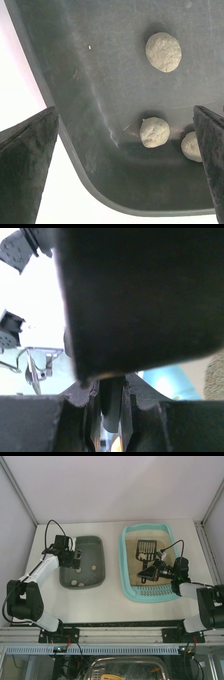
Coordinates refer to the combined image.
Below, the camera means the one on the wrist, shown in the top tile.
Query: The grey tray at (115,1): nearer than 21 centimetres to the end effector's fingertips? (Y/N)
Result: Y
